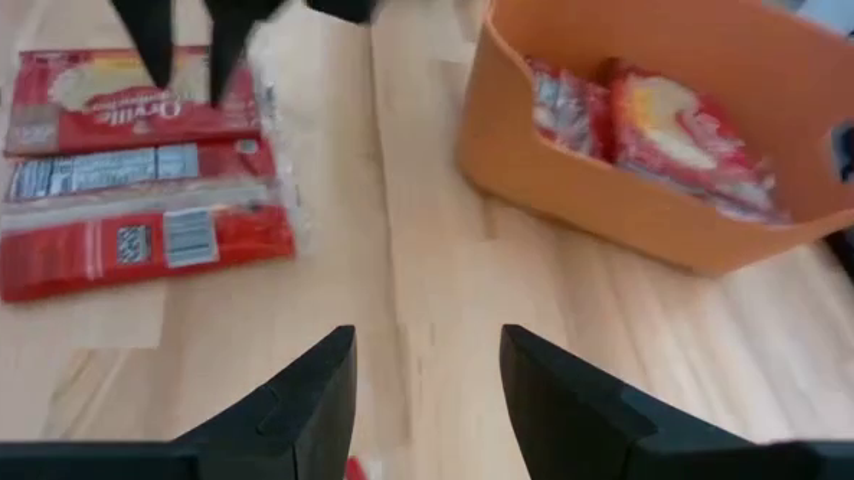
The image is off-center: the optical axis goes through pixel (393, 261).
Q: Give the coordinates of the barcode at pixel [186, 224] relative to where the fingertips meet when the gripper is closed, in cm, camera axes x forward, y right, z down.
A: [17.2, -13.4, -4.2]
